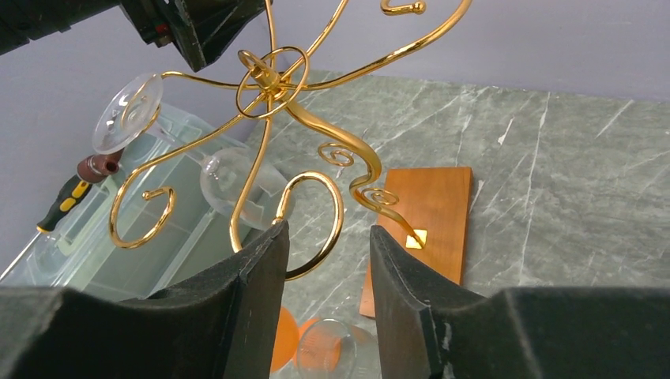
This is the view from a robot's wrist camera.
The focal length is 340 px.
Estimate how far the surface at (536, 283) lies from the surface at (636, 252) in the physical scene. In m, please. That's roughly 0.10m.
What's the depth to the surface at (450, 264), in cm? Approximately 41cm.
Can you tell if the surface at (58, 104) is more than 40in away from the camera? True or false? False
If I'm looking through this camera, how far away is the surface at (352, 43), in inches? Looks like 25in.
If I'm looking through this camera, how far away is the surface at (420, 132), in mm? Approximately 547mm.
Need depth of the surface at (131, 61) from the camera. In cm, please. Depth: 58cm.
